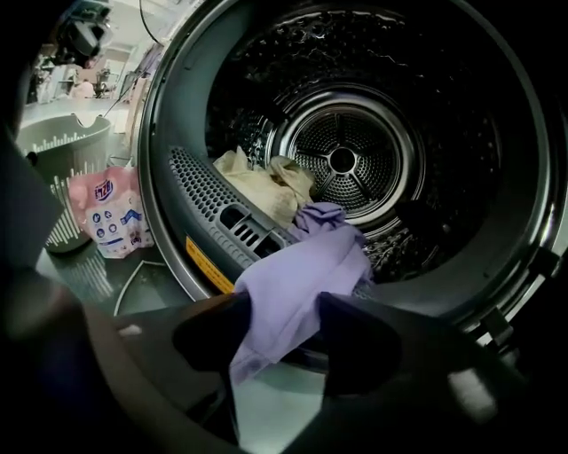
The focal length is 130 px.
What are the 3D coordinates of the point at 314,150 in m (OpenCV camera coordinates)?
(0.122, -0.296, 0.469)

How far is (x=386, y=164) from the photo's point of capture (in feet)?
1.282

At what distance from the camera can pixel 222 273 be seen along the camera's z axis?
12.0cm

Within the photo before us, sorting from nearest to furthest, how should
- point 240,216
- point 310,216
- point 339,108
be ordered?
point 240,216 → point 310,216 → point 339,108

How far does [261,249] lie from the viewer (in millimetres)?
131

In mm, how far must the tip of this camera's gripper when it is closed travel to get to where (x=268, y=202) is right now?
119

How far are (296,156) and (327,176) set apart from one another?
146mm

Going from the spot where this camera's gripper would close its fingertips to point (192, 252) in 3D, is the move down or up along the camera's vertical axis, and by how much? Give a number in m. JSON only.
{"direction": "up", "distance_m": 0.025}

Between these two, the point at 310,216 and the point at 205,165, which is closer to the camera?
the point at 205,165

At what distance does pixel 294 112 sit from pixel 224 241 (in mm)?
547

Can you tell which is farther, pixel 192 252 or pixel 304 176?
pixel 304 176

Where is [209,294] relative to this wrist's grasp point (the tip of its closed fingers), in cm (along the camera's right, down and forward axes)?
(-7.6, 2.5, 2.7)

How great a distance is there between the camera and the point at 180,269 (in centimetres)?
13.5

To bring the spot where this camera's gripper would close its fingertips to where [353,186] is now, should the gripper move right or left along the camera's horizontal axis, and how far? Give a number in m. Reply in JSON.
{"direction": "right", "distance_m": 0.274}

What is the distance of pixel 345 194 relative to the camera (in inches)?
18.99

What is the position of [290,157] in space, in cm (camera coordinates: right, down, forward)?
(3.2, -28.4, 51.0)

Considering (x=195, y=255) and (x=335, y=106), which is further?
(x=335, y=106)

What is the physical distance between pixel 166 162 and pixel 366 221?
0.574m

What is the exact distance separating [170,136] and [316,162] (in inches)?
18.50

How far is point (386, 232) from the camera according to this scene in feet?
1.386

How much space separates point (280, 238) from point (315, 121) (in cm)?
52.2

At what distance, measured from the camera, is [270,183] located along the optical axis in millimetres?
206

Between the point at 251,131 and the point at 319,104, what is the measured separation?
27.9 centimetres

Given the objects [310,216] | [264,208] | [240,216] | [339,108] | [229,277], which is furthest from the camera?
[339,108]

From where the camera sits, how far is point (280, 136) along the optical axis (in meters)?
0.474

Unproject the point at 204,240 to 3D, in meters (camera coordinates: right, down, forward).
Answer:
(-0.079, 0.014, 0.126)

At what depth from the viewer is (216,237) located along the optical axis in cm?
12.5
